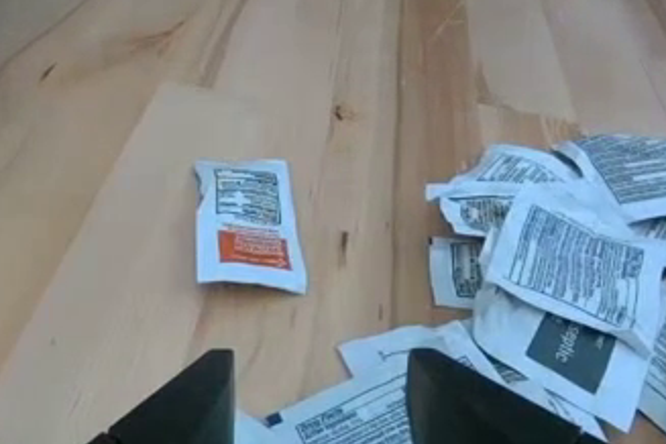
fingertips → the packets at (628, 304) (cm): 12
